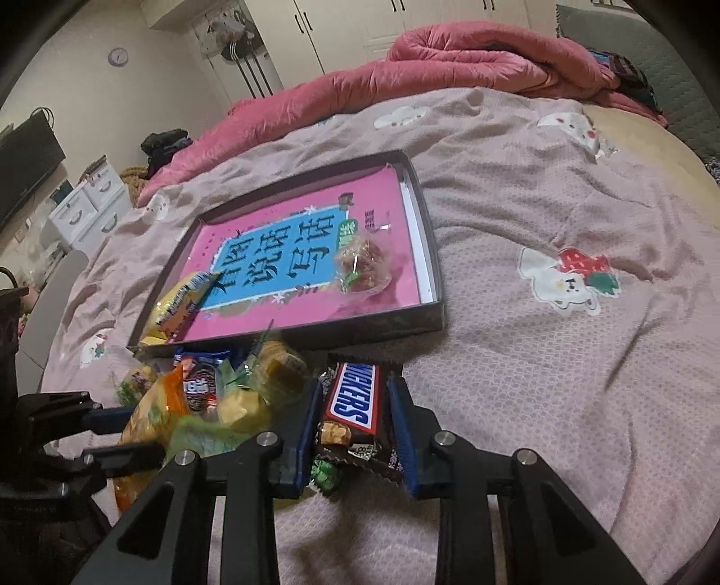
From where the picture was taken, the tray at pixel (396, 322) is about 15.8cm away.
Of the spot at (419, 171) and the spot at (576, 302), the one farther from the camera is the spot at (419, 171).
Of the spot at (293, 234) and the spot at (462, 395), the camera is closer to the spot at (462, 395).
distance from the spot at (184, 404) to the tray at pixel (396, 322) is roughly 13.4cm
Judging by eye, the spot at (277, 265) is 25.2cm from the camera.
